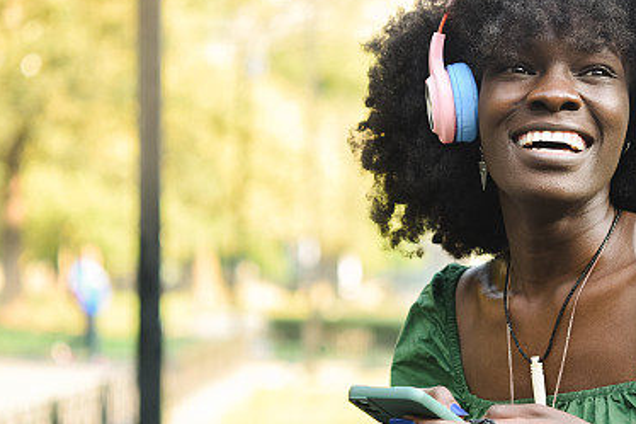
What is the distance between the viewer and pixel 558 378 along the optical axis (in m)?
2.03

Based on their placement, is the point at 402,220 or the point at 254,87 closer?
the point at 402,220

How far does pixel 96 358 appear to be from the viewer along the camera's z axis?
2557cm

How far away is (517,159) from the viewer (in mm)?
2038

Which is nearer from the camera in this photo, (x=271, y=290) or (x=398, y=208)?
(x=398, y=208)

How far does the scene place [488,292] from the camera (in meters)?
2.26

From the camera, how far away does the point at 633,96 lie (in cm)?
215

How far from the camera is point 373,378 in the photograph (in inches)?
931

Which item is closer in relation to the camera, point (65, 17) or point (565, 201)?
point (565, 201)

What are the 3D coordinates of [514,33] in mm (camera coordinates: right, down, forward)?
(303, -275, 2054)

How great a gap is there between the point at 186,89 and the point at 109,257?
12.7 m

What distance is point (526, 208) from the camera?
2.08m

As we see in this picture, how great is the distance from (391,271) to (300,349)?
42.5m

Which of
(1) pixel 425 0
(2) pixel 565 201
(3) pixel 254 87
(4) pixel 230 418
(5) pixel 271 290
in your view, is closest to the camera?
(2) pixel 565 201

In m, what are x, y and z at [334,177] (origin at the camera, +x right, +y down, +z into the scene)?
(0.54, -1.14, 44.65)

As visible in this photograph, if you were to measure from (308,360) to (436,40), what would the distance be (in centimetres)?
2219

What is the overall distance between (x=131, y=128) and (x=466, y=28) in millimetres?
30764

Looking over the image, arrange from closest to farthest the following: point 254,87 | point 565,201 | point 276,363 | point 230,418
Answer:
point 565,201, point 230,418, point 276,363, point 254,87

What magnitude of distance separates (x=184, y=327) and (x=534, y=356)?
40395 millimetres

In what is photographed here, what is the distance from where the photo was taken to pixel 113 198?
40.0 metres

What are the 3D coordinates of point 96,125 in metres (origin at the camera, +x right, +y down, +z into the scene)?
(-5.31, -2.08, 31.97)

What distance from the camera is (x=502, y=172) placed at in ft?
6.76

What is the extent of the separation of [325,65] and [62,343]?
86.1 feet
